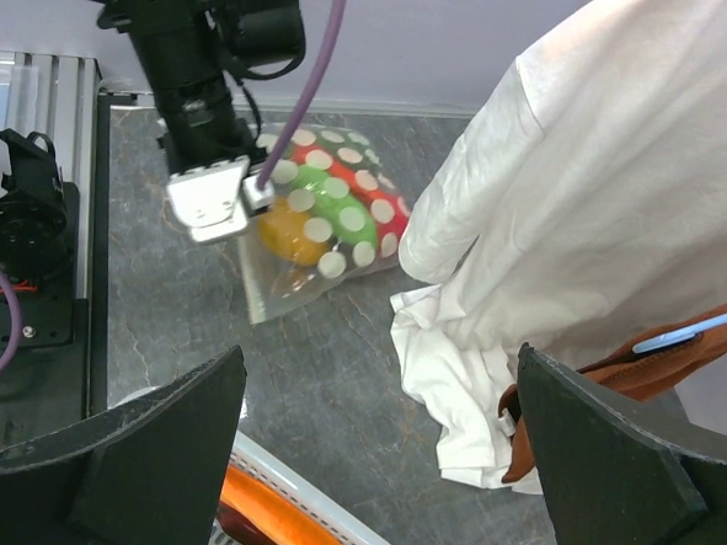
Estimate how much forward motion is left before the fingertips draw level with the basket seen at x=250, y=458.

7.2 cm

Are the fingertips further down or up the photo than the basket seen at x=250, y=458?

Up

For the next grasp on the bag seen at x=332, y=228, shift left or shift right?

Left

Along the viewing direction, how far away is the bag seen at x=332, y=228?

51.6 cm

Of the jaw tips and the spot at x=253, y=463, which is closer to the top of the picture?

The jaw tips

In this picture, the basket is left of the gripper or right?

Left

